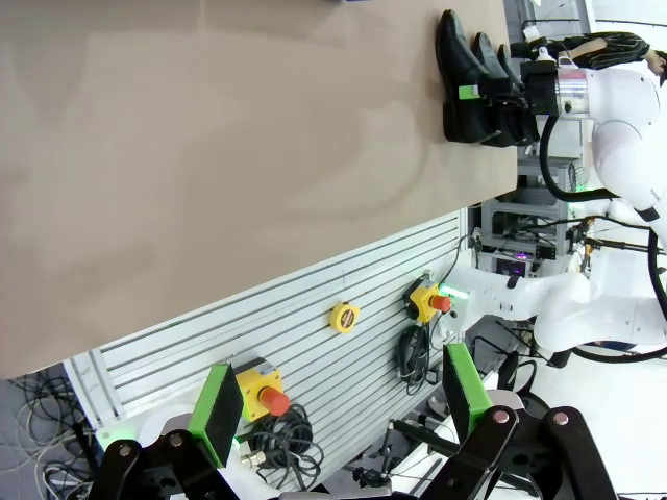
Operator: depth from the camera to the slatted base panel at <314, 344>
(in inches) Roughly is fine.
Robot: 29 in
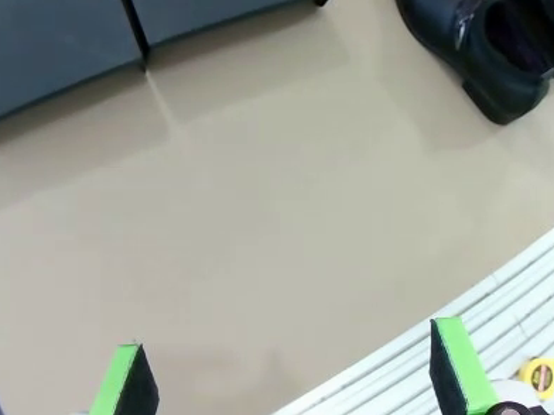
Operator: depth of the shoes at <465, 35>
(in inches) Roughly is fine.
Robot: 21 in
